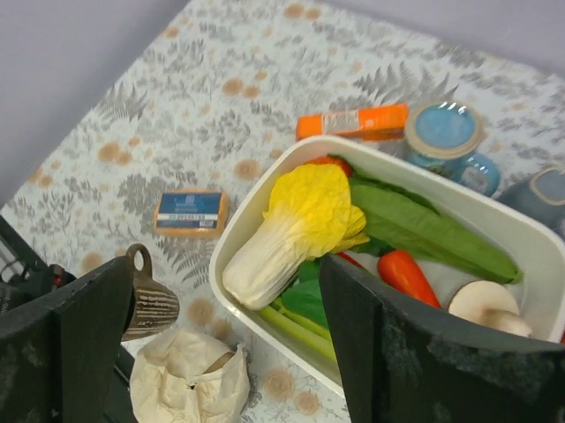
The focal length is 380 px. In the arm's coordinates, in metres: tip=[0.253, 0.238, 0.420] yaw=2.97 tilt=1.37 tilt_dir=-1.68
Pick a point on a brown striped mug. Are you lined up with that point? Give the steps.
Brown striped mug: pixel (154, 306)
Spot straight below the gripper: (307, 361)
Offset right in the picture ≈ -0.127 m
Offset up in the picture ≈ 0.039 m
Picture right, in the arm's axes = (cos(yaw), sin(yaw)) = (cos(2.97), sin(2.97)) = (-0.985, 0.171)
Picture up, in the arm's axes = (-sin(yaw), cos(yaw)) = (-0.171, -0.985)
Move = offset right · picture right + offset up · picture up = -0.127 · (-0.985, 0.171) + 0.039 · (-0.171, -0.985) = (0.118, -0.060) m
Target = tip + move = (0.253, 0.238) + (0.118, -0.060) = (0.371, 0.178) m
Length of the move = √(0.118² + (-0.060)²) = 0.132 m
Lined up (within 0.02 m)? 0.132 ≥ 0.02, so no
